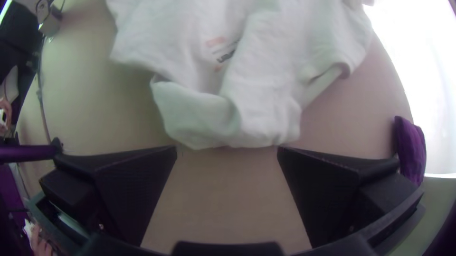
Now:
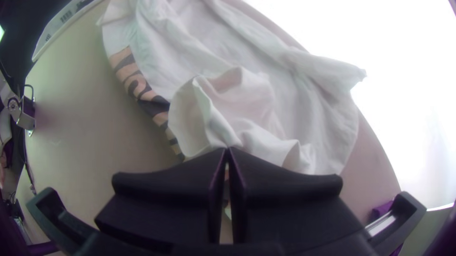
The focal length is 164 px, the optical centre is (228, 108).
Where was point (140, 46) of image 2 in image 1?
out of view
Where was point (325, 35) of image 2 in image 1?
out of view
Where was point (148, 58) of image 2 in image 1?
out of view
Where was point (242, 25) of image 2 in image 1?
out of view
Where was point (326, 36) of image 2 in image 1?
out of view
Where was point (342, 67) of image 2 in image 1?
out of view
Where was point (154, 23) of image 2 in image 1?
out of view
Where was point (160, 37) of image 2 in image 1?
out of view
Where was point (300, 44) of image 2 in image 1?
out of view
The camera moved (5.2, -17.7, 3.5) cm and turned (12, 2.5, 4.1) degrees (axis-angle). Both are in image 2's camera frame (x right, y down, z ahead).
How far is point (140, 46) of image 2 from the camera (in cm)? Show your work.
Same point in image 1: out of view, so can't triangulate
Depth by eye ≈ 22.6 cm
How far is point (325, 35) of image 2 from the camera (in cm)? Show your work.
Same point in image 1: out of view, so can't triangulate
Depth by eye ≈ 34.5 cm
